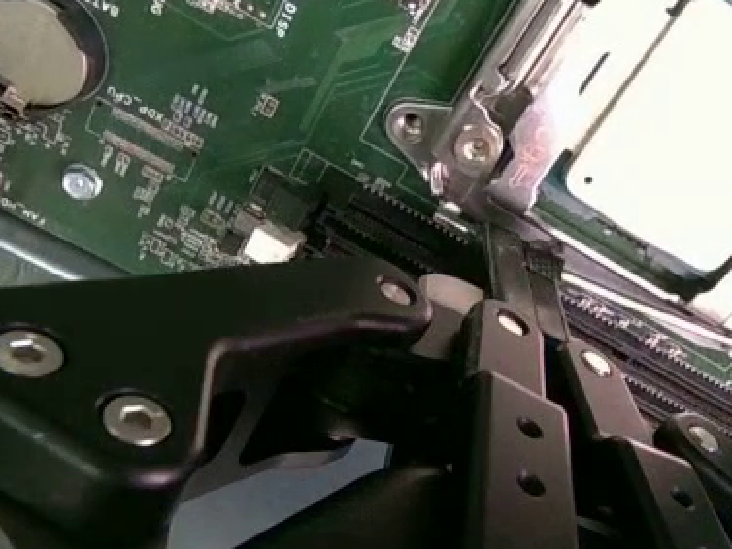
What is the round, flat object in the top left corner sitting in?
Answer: It is sitting in a dark round holder mounted on the circuit board.
Roughly how much farther back than the surface at x=496, y=408 is the green motherboard @ x=222, y=88?
Answer: around 6.1 cm
Estimate, in the real 3D scene, the distance from the green motherboard @ x=222, y=88 to the surface at x=552, y=377.
Answer: around 8.4 cm
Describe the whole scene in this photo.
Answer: A black mechanical gripper reaches over a green computer circuit board. The board carries small components, black slots, a round coin battery at the upper left and a metal-framed processor socket at the upper right. The gripper's fingers meet near the slots beside the socket.
which is nearer, the surface at x=616, y=92 or the surface at x=663, y=480
Answer: the surface at x=663, y=480
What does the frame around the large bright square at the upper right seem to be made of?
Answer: It seems to be made of shiny metal.
